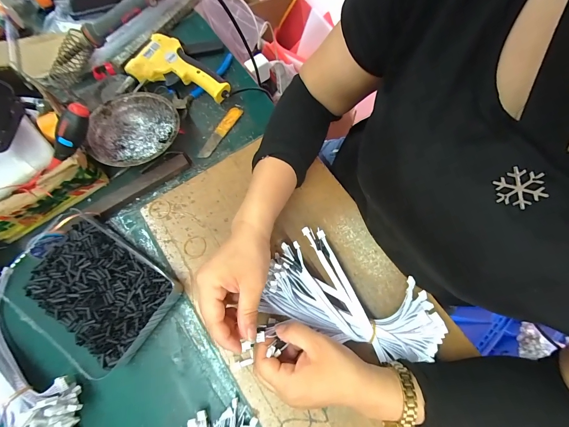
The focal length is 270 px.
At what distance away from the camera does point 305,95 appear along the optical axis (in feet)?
1.224

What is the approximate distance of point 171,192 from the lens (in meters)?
0.400

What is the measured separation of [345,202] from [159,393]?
33.7cm

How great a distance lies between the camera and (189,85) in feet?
1.456

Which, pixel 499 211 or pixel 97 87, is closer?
pixel 499 211

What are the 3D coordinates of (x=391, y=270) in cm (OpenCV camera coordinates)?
(14.2, 7.6, 36.3)

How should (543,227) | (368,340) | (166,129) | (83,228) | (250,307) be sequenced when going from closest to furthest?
(543,227) < (250,307) < (368,340) < (83,228) < (166,129)

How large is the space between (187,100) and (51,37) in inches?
9.95

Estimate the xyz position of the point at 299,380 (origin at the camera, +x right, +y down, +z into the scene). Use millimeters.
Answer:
(14, 157, 258)

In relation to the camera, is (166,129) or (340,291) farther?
(166,129)

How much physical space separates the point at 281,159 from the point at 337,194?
10.9cm

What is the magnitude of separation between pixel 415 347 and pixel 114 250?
1.250ft

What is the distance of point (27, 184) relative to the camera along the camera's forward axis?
33.6cm

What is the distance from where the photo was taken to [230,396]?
1.053 feet

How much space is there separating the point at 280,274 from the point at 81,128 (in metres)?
0.291

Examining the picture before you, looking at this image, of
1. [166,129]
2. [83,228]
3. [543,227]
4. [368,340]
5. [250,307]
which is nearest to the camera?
[543,227]

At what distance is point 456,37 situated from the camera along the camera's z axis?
6.99 inches

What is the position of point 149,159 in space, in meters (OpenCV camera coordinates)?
(-0.181, -0.073, 0.366)

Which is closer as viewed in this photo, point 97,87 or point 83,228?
point 83,228

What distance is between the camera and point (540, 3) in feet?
0.507

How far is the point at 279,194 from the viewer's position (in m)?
0.326

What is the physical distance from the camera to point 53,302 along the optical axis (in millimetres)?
326

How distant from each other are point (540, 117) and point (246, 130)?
0.354 meters
